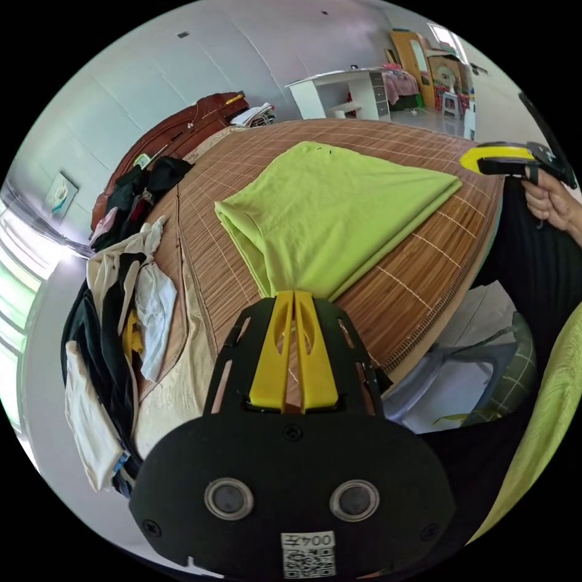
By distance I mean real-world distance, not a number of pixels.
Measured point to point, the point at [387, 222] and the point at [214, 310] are 274 millimeters apart.
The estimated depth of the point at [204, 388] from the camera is 181 millimeters.
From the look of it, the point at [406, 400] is 426 millimeters from the camera.
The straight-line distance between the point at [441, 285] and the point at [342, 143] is 484 millimeters.
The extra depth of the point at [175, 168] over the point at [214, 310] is 830 millimeters.
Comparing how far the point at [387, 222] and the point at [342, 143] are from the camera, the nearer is the point at [387, 222].
